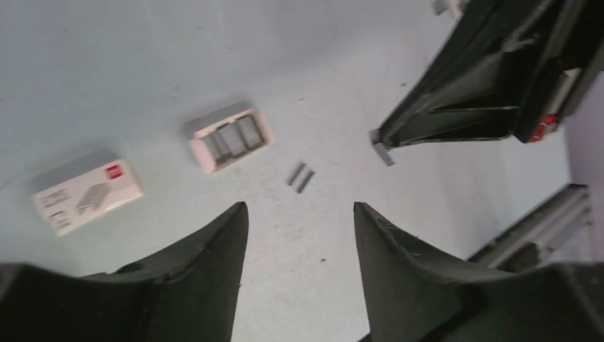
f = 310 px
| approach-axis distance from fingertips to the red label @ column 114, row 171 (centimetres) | 4.9 |
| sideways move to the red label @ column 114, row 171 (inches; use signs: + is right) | -4.9 |
